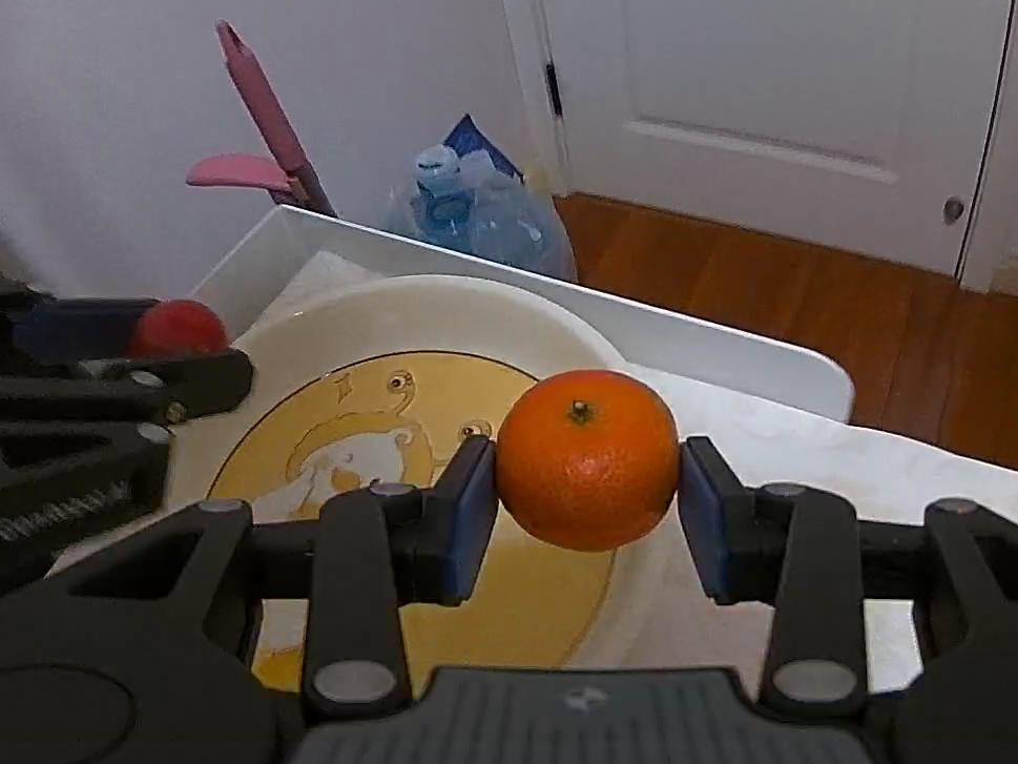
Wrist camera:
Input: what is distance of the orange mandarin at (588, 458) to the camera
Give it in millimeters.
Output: 123 mm from the camera.
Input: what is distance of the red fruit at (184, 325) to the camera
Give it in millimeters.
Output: 200 mm from the camera.
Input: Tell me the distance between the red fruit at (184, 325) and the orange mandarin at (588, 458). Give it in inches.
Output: My estimate is 5.4 in.
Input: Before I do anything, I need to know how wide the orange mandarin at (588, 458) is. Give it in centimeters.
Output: Best guess: 3.1 cm.
